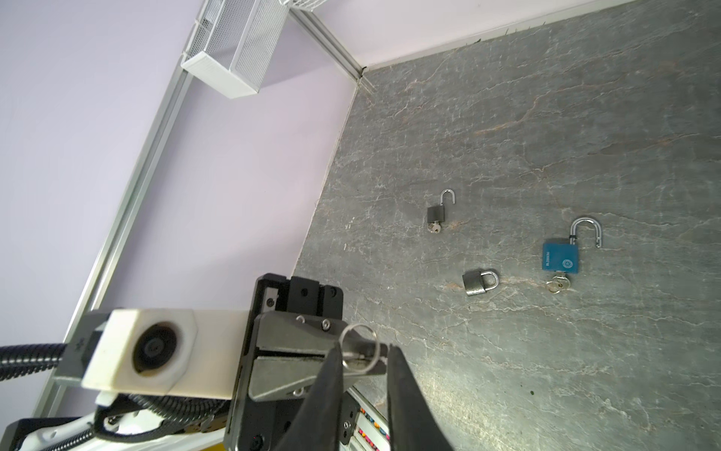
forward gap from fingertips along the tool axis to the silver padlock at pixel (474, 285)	24.5 cm
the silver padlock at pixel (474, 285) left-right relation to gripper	right
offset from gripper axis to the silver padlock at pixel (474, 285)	right: 17.5 cm; down: 18.0 cm
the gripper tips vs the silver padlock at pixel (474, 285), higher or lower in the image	lower
